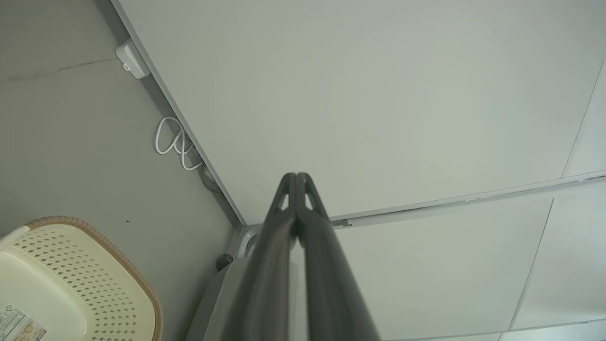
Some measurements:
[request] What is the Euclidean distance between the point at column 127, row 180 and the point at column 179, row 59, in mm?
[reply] Around 346 mm, point to point.
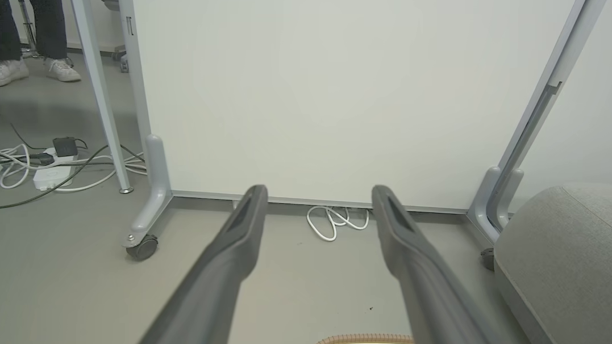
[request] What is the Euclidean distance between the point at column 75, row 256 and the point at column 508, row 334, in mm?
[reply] Around 1007 mm, point to point.
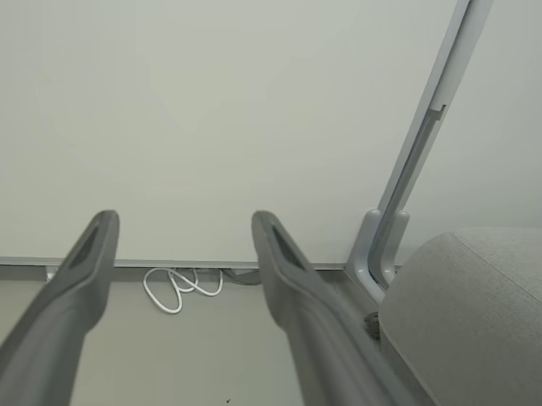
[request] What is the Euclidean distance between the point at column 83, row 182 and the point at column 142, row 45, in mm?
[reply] Around 286 mm, point to point.
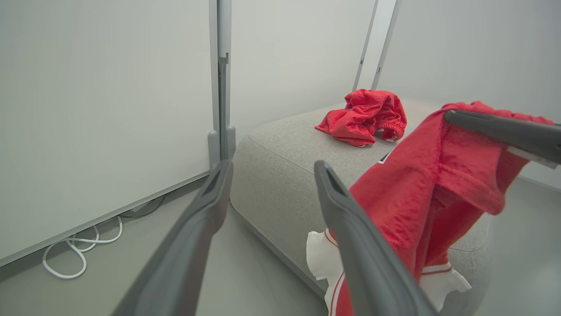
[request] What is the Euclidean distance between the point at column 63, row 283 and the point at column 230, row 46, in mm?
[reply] Around 782 mm, point to point.
